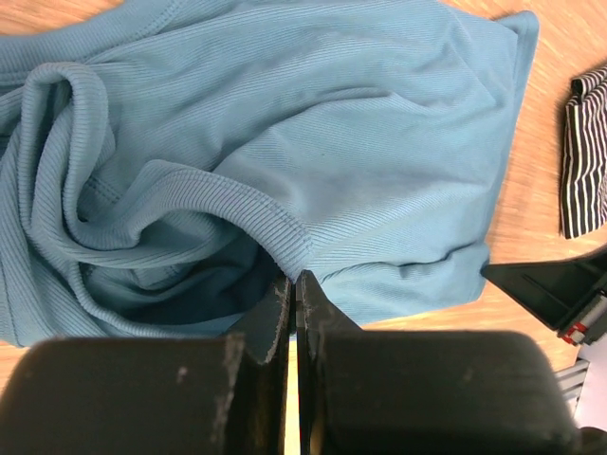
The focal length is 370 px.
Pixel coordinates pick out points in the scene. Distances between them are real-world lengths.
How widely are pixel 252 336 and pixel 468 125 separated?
306mm

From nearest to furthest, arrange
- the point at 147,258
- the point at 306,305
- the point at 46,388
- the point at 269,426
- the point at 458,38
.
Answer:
1. the point at 46,388
2. the point at 269,426
3. the point at 306,305
4. the point at 147,258
5. the point at 458,38

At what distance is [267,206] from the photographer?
142 mm

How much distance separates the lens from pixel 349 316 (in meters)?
0.292

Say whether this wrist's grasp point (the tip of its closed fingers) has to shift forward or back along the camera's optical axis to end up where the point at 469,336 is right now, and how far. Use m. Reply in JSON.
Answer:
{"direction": "back", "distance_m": 0.115}

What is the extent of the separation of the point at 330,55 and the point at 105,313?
19.5 cm

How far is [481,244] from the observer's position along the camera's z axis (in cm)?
37.3

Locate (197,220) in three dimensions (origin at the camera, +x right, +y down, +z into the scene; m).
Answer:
(-0.053, -0.005, 0.186)

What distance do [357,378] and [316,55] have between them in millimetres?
230

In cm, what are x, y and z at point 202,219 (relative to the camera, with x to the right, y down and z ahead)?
(-5.1, -0.5, 18.7)

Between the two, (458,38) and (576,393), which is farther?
(576,393)

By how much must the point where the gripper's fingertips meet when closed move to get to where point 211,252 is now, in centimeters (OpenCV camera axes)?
(-4.6, -0.6, 4.8)

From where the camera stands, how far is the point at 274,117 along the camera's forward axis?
0.226 m

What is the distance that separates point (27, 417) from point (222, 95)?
0.645 feet

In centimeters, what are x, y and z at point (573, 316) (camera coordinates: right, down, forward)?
(22.5, 7.3, 30.9)

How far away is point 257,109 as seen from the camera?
0.218 m

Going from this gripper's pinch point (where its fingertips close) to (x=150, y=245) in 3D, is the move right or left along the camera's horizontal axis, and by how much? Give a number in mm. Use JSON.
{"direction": "left", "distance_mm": 72}

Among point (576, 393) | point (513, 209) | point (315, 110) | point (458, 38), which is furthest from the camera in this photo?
point (576, 393)

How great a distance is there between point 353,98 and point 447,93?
0.096 metres

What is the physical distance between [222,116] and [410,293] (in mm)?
216

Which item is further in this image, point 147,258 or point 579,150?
point 579,150

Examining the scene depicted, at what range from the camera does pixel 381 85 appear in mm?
264

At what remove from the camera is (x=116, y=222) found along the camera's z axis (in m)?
0.173

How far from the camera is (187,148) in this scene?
0.200 meters

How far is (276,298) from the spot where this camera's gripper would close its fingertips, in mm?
42

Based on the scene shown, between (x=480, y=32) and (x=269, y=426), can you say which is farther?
(x=480, y=32)

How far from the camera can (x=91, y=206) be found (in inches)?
7.00
